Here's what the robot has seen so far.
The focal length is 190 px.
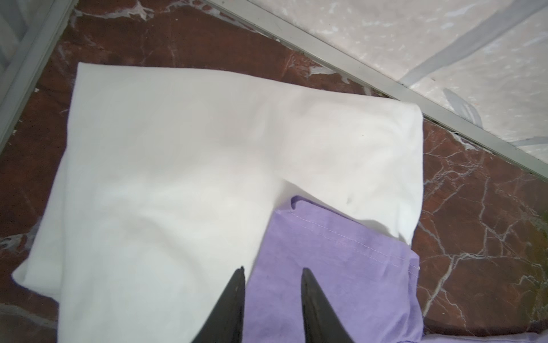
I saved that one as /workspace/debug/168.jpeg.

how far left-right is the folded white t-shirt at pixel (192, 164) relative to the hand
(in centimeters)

left 5.9cm

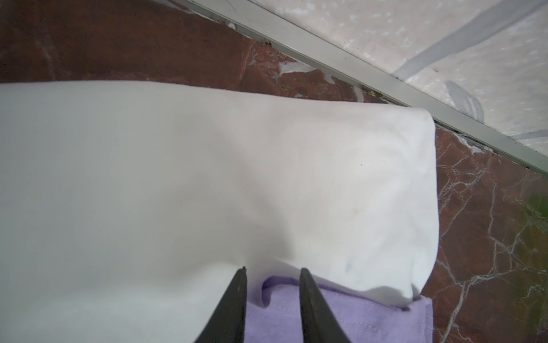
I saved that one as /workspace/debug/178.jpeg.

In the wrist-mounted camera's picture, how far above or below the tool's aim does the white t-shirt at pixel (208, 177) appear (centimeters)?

up 3.9cm

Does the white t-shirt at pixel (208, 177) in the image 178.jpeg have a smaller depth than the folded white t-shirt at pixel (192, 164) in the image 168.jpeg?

yes

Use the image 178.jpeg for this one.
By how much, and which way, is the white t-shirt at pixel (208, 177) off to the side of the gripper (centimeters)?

left 3.3cm

